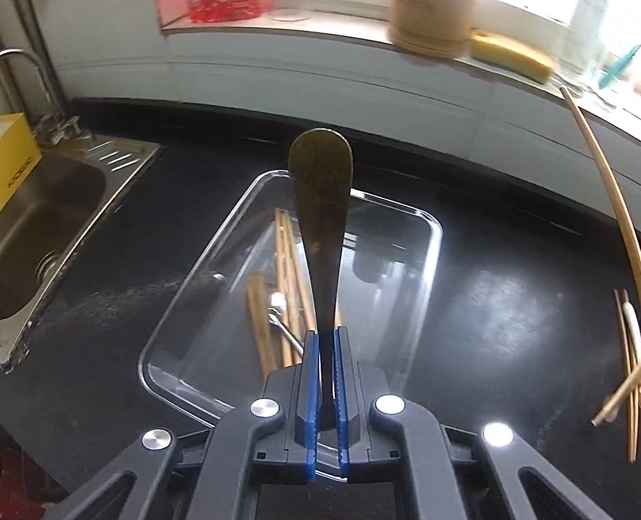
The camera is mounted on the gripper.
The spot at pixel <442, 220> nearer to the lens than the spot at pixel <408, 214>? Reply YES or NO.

NO

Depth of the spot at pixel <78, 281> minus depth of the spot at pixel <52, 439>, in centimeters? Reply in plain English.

Depth difference is 10.6 centimeters.

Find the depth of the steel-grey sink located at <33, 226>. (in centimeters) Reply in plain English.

I'd say 38.8 centimeters.

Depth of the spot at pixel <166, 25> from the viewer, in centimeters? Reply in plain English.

Maybe 38.2 centimeters.

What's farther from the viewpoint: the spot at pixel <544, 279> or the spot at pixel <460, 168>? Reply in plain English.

The spot at pixel <460, 168>.

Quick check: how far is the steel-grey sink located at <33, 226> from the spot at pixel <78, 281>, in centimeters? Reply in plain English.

roughly 16.8 centimeters

